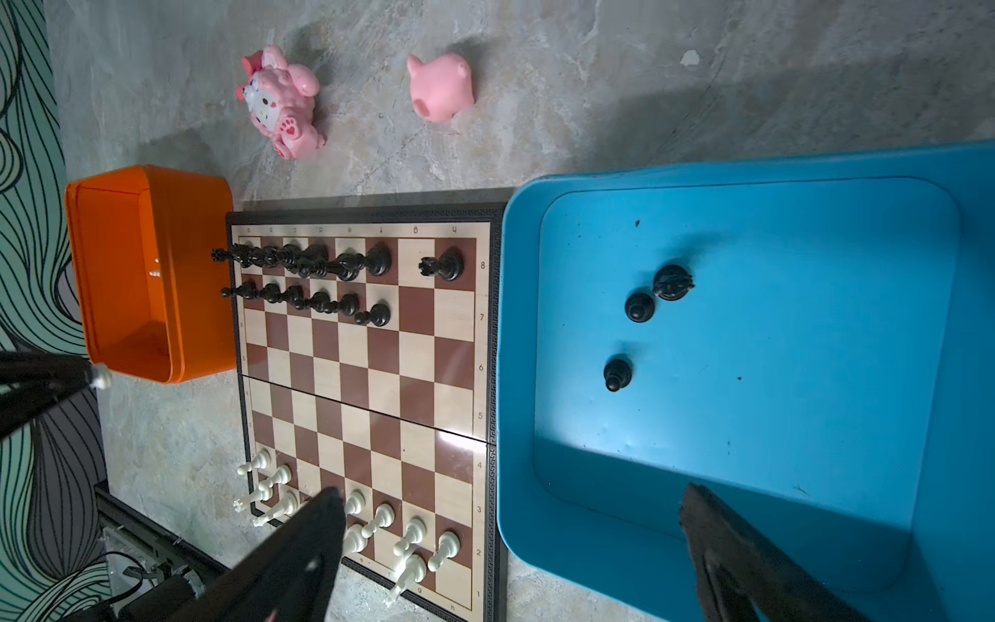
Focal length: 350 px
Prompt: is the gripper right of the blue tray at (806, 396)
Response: No.

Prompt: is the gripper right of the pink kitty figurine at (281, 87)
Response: Yes.

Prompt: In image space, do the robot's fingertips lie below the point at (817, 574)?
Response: No.

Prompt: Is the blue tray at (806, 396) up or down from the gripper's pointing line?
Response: Down.

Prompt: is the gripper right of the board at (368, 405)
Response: Yes.

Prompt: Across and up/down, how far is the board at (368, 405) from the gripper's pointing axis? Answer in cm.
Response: Left 10.9 centimetres, then down 10.0 centimetres.

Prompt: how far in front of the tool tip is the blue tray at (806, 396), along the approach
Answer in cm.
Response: ~7.0 centimetres.

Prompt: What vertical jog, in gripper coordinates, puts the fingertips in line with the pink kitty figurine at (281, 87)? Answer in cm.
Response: Up 10.6 centimetres.

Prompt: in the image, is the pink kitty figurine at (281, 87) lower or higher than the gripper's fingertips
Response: Higher.

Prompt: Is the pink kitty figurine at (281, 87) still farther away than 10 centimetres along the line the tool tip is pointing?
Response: Yes.

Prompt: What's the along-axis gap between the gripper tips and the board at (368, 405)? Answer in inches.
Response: ~6.0 inches.

